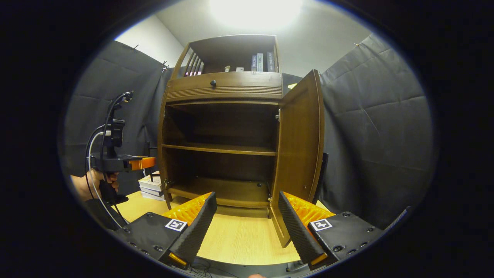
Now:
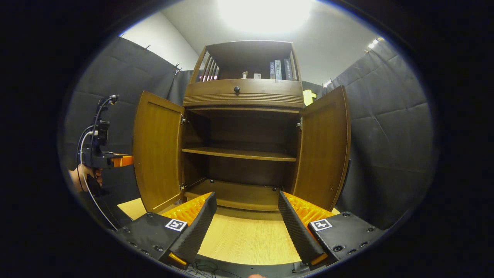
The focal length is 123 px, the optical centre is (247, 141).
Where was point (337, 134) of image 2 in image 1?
[310, 124]
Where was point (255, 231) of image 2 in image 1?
[236, 227]
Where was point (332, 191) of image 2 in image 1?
[307, 186]
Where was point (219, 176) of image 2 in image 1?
[203, 172]
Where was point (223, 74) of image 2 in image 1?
[207, 69]
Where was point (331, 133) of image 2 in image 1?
[305, 123]
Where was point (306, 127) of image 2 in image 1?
[283, 119]
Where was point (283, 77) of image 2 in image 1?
[265, 69]
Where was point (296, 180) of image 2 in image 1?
[275, 175]
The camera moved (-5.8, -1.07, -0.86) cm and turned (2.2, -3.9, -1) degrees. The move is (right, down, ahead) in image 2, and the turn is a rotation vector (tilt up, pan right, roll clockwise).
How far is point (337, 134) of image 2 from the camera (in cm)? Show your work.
In image 1: (310, 124)
Lens distortion: too large to triangulate
Depth by eye ≈ 22.2 cm
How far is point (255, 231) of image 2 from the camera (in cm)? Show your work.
In image 1: (236, 227)
Lens distortion: too large to triangulate
Depth by eye ≈ 39.4 cm
